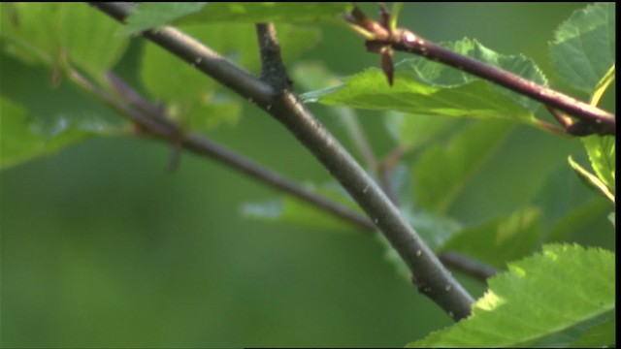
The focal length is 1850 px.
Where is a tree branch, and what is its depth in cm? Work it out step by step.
Location: (245, 166)
Edges: (70, 76), (489, 276)
Span in the image = sqrt((489 - 70)**2 + (276 - 76)**2) = 464 px
Actual span ~ 16.3 cm
Depth = focal length * actual span / span in the image = 1850 * 16.3 / 464 = 65.0 cm
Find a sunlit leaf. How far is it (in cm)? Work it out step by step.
Location: (438, 88)
Edges: (302, 96), (544, 82)
Span in the image = sqrt((544 - 302)**2 + (96 - 82)**2) = 242 px
Actual span ~ 5.4 cm
Depth = focal length * actual span / span in the image = 1850 * 5.4 / 242 = 41.3 cm
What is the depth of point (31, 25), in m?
0.601
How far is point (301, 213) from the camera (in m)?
0.688
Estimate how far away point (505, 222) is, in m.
0.595
